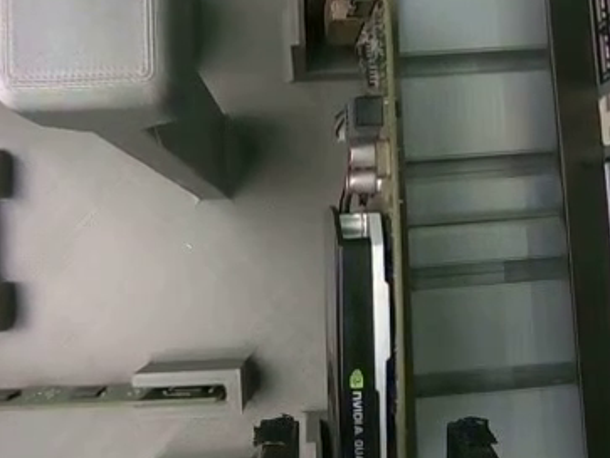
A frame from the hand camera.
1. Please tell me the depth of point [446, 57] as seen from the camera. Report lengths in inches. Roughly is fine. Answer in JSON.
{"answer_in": 10}
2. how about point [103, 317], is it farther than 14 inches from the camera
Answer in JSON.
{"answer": false}
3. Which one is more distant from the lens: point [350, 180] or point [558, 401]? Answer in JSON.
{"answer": "point [558, 401]"}
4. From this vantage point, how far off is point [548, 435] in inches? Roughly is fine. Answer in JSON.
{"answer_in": 9}
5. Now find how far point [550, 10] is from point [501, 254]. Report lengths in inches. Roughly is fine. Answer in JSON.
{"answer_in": 3}
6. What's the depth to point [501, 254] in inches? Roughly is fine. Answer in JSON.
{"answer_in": 10}
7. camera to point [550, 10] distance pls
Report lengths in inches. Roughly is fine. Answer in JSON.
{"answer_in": 9}
